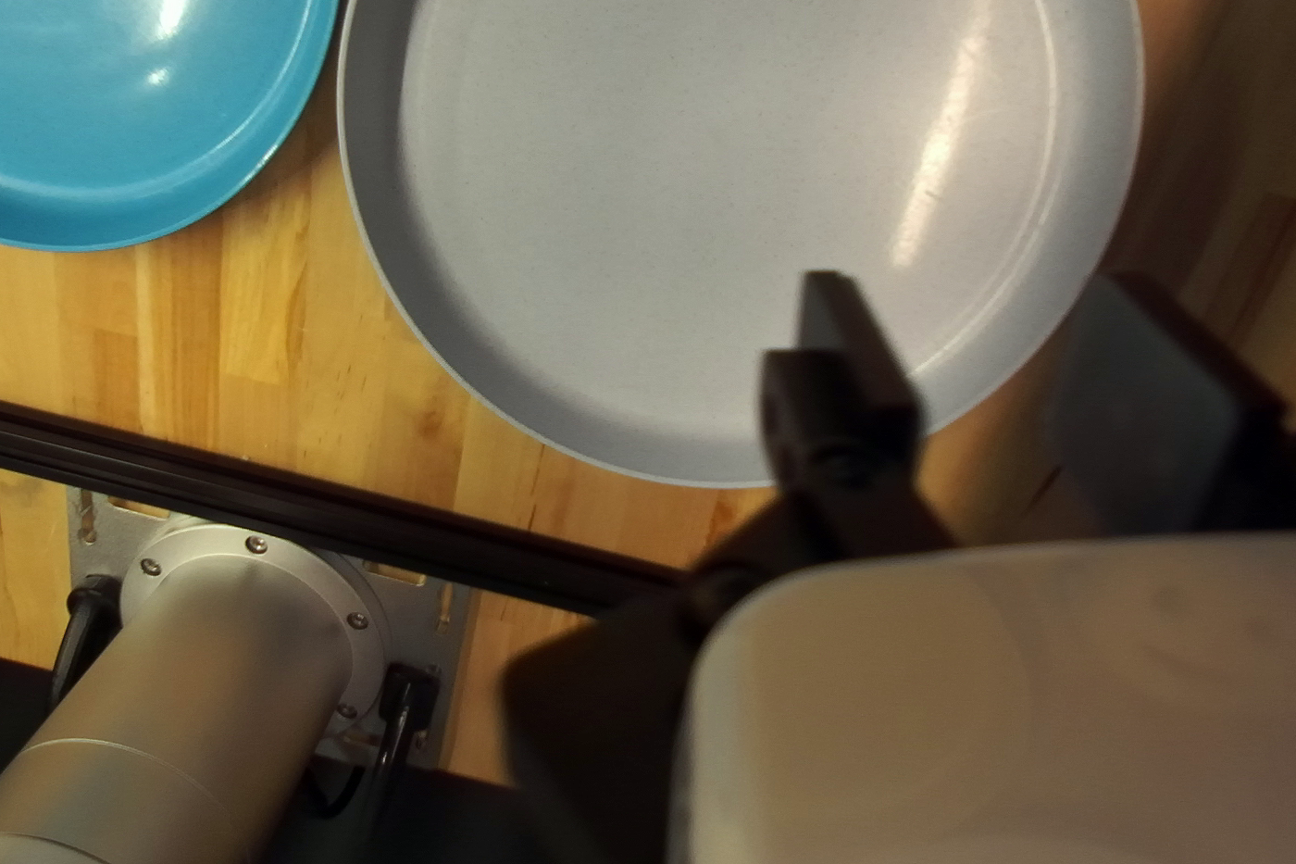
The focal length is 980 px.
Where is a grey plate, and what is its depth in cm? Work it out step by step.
Pixel: (721, 77)
Endpoints: (347, 175), (1128, 175)
Apparent size = 1128 - 347 = 781 px
True size ≈ 24.9 cm
Depth = focal length * true size / apparent size = 980 * 24.9 / 781 = 31.2 cm
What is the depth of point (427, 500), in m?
0.42
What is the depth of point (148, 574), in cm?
44.5
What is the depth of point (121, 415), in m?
0.42
